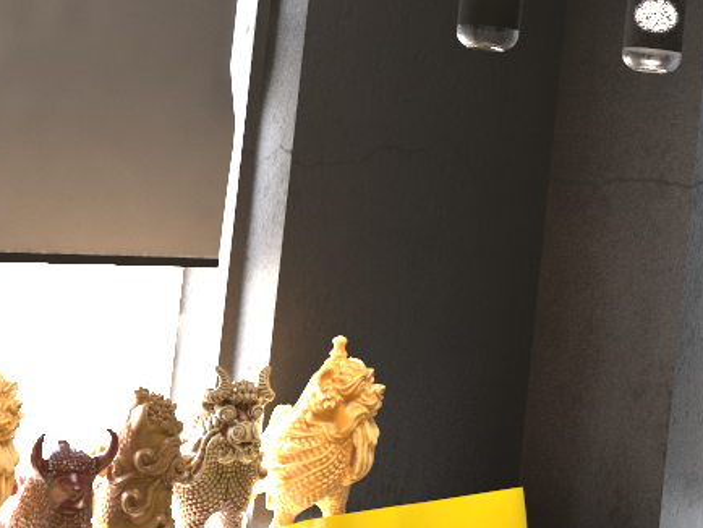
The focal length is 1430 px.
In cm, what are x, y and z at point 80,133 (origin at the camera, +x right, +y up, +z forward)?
(-79, 39, 431)

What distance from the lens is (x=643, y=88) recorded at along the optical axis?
188 inches

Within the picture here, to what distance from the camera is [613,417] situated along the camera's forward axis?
16.0ft

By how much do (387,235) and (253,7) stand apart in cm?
86

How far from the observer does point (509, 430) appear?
5186mm

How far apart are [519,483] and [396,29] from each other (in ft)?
5.64

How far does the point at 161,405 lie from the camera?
386 centimetres

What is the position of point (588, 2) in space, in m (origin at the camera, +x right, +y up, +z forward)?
(0.84, 0.93, 5.00)

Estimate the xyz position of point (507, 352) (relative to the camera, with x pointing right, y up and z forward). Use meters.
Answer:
(0.56, -0.31, 5.13)

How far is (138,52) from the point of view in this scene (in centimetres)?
439

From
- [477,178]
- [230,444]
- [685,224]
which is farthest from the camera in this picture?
[477,178]

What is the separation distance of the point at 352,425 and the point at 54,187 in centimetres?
111

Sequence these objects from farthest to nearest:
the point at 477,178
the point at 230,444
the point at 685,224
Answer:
the point at 477,178 > the point at 685,224 > the point at 230,444

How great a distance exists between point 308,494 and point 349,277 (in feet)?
2.62

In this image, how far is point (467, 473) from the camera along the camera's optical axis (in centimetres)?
509

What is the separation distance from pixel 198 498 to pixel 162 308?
3.30 feet

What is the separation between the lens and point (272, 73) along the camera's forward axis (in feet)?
15.1

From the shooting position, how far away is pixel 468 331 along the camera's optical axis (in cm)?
501

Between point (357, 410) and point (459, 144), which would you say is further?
point (459, 144)

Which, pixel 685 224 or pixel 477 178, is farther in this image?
pixel 477 178

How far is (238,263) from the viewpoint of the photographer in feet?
15.4

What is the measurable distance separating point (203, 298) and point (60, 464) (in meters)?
1.18
